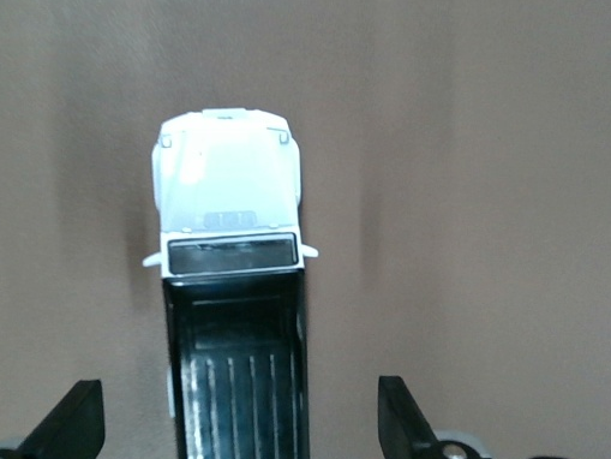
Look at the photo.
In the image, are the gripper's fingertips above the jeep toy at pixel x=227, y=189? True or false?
false

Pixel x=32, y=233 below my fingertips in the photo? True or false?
false

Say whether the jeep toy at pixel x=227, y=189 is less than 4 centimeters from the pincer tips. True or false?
false

